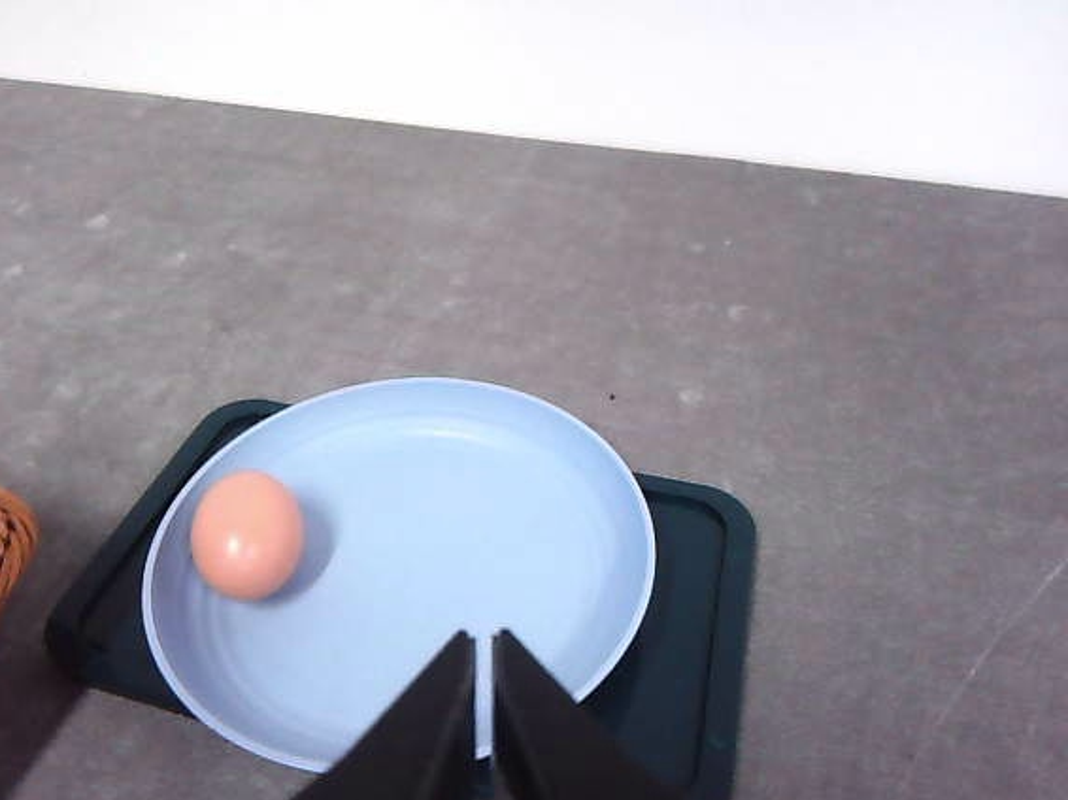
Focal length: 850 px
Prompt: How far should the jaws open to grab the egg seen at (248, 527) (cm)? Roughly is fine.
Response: 4cm.

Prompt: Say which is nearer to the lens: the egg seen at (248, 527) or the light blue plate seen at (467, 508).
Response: The egg.

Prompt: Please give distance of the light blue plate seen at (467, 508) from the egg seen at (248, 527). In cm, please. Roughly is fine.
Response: 10cm.

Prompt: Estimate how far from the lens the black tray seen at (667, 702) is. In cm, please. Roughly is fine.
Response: 31cm.

